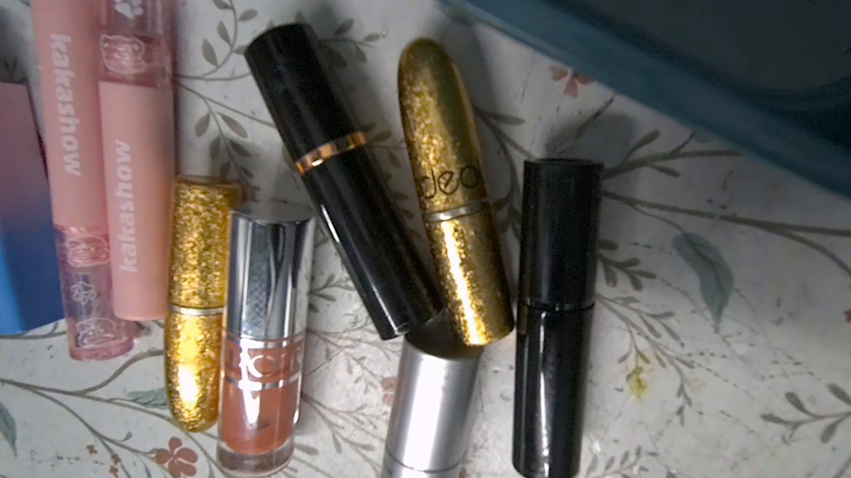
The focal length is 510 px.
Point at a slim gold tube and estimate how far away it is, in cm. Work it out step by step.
Pixel: (446, 156)
Opposite edges: (419, 199), (486, 184)
Span in pixels = √((486 - 419)² + (199 - 184)²) = 69 px
True span ≈ 1.7 cm
Depth = focal length · true span / span in pixels = 510 · 1.7 / 69 = 12.6 cm
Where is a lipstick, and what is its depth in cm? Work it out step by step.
Pixel: (320, 135)
Opposite edges: (310, 194), (374, 163)
Span in pixels = √((374 - 310)² + (194 - 163)²) = 71 px
True span ≈ 1.8 cm
Depth = focal length · true span / span in pixels = 510 · 1.8 / 71 = 12.9 cm
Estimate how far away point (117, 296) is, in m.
0.15
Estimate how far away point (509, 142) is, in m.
0.14
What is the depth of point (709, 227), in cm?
13.6
